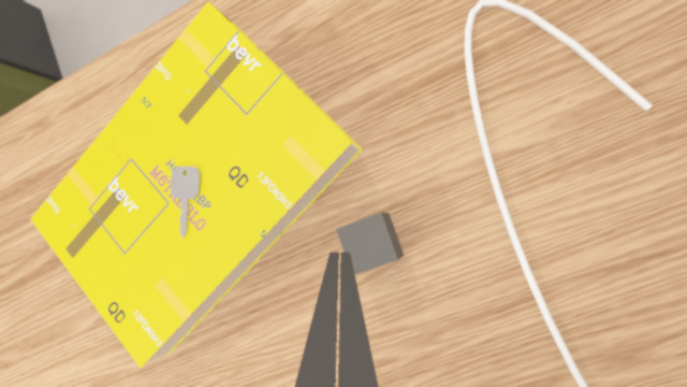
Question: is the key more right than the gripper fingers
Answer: Nope

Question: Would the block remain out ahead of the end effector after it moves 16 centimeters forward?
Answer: Nope

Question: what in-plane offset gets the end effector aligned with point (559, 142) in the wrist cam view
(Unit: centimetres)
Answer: 15.0 centimeters right, 0.3 centimeters up

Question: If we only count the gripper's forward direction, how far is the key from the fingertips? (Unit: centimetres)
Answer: 13.1 centimeters

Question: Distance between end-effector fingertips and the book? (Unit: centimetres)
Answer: 15.0 centimeters

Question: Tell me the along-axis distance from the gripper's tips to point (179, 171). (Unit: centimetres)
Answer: 14.1 centimeters

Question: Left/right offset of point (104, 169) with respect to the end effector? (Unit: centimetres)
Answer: 19.5 centimeters left

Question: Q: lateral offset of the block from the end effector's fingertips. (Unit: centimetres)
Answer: 2.0 centimeters right

